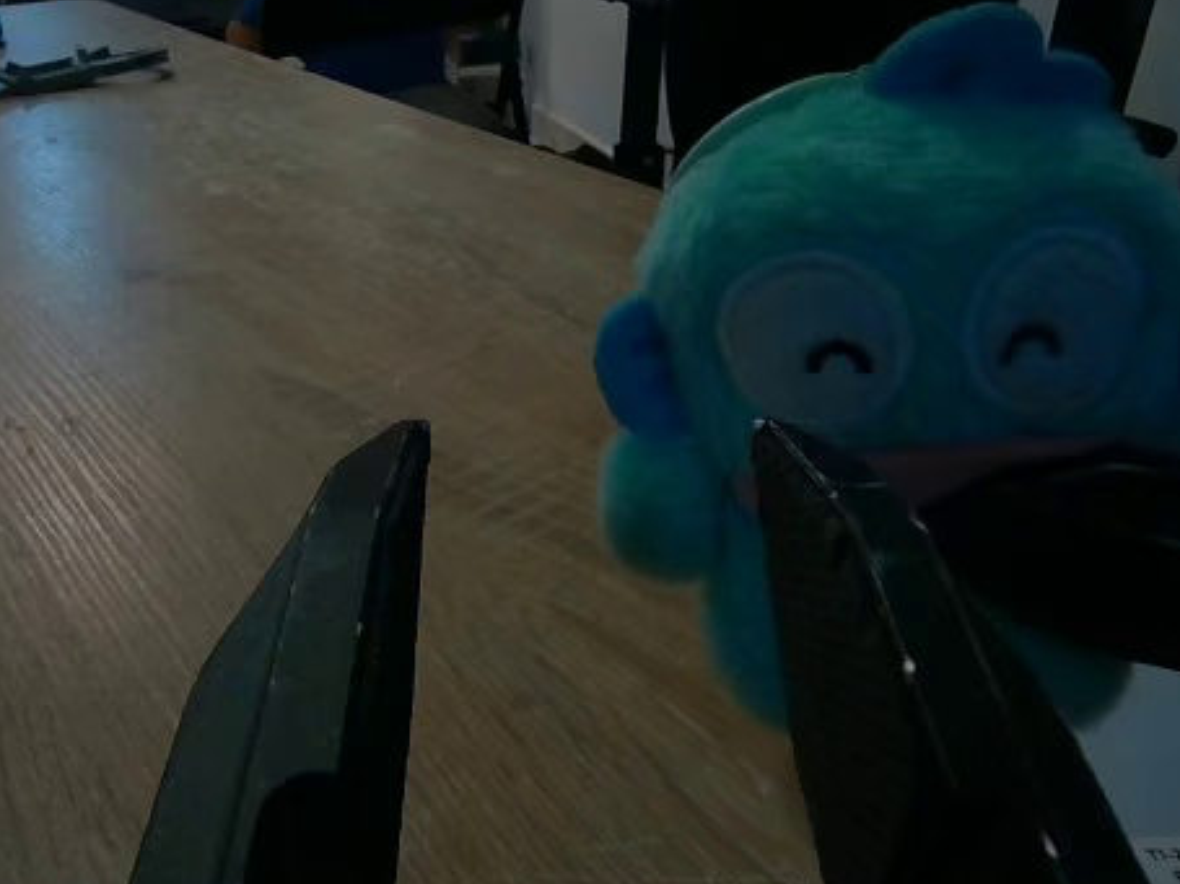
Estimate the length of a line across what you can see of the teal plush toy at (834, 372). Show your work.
Actual span ~ 8.5 cm
Edges: (602, 504), (1171, 183)
Span in pixels = sqrt((1171 - 602)**2 + (504 - 183)**2) = 653 px
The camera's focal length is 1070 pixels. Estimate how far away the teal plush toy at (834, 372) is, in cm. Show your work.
Depth = focal length * actual span / span in pixels = 1070 * 8.5 / 653 = 13.9 cm
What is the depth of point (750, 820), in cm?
19.4
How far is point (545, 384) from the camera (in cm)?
34.5
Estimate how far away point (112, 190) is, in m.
0.529
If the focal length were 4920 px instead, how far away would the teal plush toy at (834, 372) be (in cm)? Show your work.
Depth = focal length * actual span / span in pixels = 4920 * 8.5 / 653 = 64.0 cm
